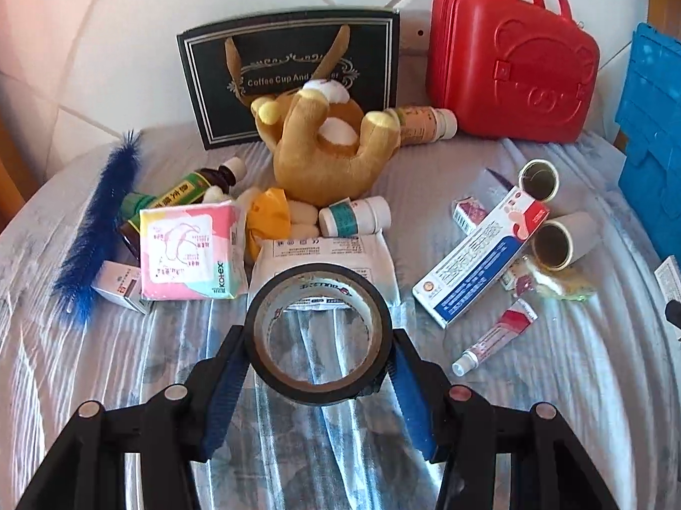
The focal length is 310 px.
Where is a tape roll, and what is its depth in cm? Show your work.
Location: (303, 281)
Endpoints: (245, 334), (391, 334)
Apparent size = 391 - 245 = 146 px
Actual size ≈ 5.2 cm
Distance from the camera = focal length × actual size / apparent size = 310 × 5.2 / 146 = 11.0 cm
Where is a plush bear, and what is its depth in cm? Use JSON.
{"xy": [328, 150], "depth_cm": 25.0}
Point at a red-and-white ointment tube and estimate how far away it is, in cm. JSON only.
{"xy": [520, 315], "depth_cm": 21.3}
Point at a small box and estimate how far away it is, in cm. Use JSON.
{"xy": [116, 283], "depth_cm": 22.8}
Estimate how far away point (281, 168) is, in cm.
26.0
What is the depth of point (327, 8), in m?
0.29
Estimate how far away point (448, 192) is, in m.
0.32
